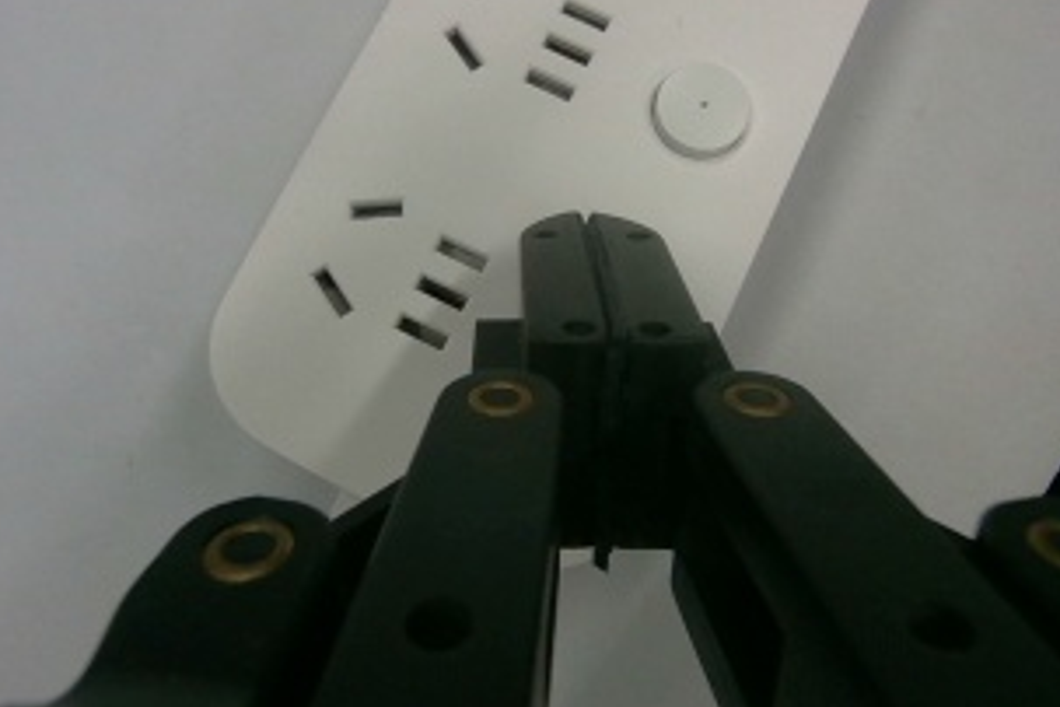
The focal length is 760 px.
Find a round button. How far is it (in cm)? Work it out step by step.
Pixel: (701, 106)
Opposite edges: (652, 112), (750, 112)
Size in pixels = 750 - 652 = 98 px
Real size ≈ 1.5 cm
Distance = focal length × real size / size in pixels = 760 × 1.5 / 98 = 11.6 cm
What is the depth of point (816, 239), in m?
0.145
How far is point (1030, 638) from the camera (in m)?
0.048
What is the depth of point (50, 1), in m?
0.151
